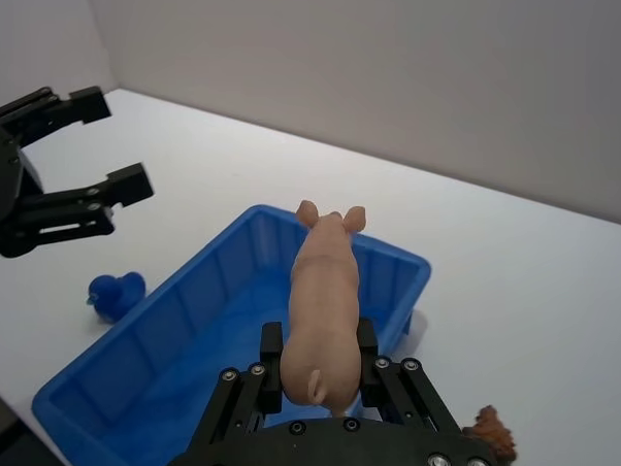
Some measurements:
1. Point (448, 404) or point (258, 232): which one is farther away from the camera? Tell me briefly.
Point (258, 232) is deeper.
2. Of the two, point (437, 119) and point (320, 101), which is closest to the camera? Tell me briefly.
That would be point (437, 119).
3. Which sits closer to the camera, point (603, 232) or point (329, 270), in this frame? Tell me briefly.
Closer: point (329, 270)
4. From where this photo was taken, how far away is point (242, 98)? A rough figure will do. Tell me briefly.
The depth is 69 centimetres.
